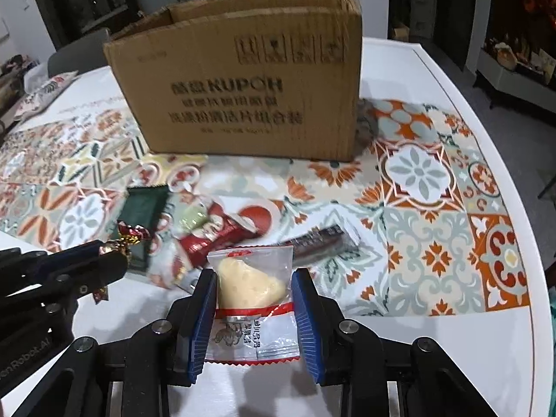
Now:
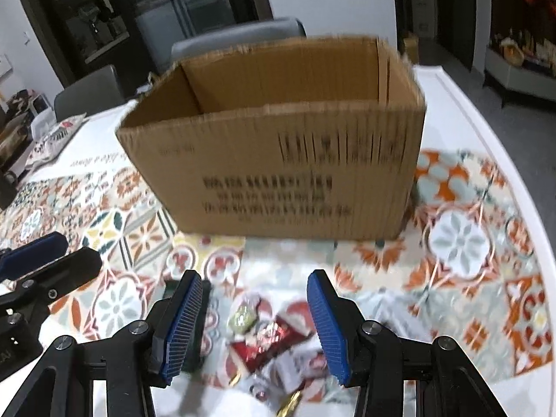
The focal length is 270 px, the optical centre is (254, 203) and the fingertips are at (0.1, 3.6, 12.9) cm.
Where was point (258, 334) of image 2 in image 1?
[205, 226]
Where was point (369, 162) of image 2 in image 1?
[313, 62]
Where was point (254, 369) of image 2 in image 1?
[198, 263]
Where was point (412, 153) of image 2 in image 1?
[352, 56]
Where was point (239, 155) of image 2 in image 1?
[202, 58]
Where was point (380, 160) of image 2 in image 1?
[323, 61]
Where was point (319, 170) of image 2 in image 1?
[270, 71]
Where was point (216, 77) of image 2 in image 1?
[197, 14]
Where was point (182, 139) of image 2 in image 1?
[157, 45]
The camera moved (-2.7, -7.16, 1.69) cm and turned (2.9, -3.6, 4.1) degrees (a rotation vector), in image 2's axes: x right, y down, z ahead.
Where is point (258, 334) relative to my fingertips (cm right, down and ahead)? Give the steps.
In image 1: (205, 226)
Lens distortion: too large to triangulate
Depth by eye ≈ 19.6 cm
Right of the camera ≈ 0.3 cm
Down from the camera ≈ 10.4 cm
Offset = (right, down, depth) − fingertips = (0.3, 10.4, 19.6) − (0.1, 3.6, 12.9) = (0.2, 6.8, 6.7) cm
Between the fingers? no
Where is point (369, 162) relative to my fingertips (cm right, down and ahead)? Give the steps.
In image 1: (313, 62)
Lens distortion: too large to triangulate
Depth by eye ≈ 16.3 cm
Right of the camera ≈ 7.5 cm
Down from the camera ≈ -2.7 cm
Offset = (right, down, depth) − fingertips = (7.5, -2.7, 16.3) − (0.1, 3.6, 12.9) = (7.4, -6.3, 3.4) cm
Between the fingers? no
